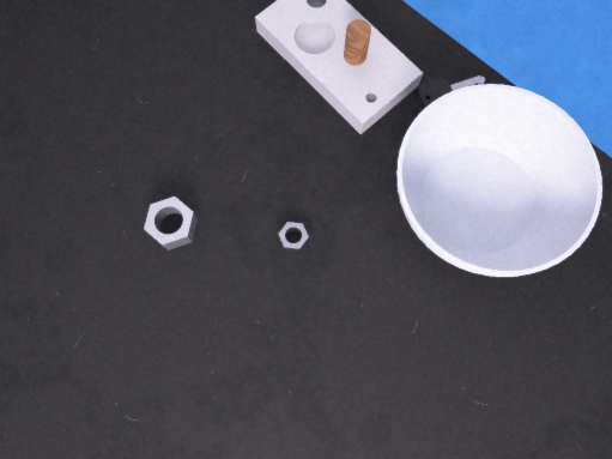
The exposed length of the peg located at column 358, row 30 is 1.3in.
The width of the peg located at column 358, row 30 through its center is 0.7in.
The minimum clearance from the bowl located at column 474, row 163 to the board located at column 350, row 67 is 1.5in.
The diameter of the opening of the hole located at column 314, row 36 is 1.3in.
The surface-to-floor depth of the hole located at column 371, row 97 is 0.5in.
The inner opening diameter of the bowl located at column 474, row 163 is 5.1in.
